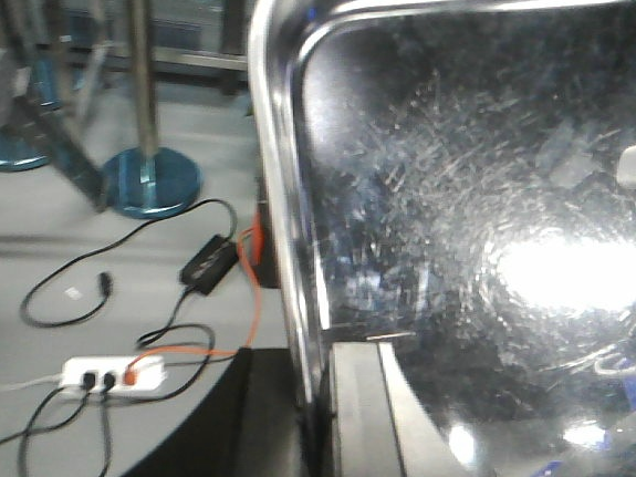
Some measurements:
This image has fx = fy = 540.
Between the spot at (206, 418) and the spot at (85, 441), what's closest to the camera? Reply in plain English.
Looks like the spot at (206, 418).
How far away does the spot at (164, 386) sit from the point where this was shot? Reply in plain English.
The spot at (164, 386) sits about 121.8 cm away.
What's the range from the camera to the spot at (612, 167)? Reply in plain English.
About 18.5 cm from the camera.
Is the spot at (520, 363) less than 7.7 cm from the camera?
No.
